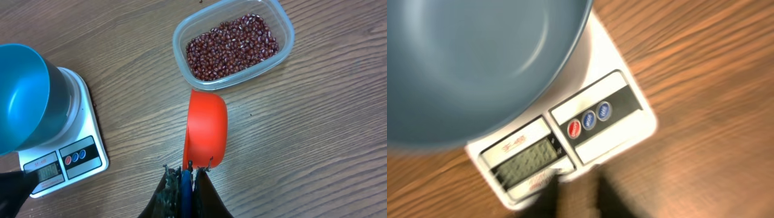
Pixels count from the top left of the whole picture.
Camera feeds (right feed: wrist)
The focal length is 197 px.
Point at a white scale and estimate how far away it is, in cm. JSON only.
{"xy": [592, 115], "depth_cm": 16.3}
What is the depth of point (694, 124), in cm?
17.4
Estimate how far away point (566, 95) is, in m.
0.161
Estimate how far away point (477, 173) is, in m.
0.192
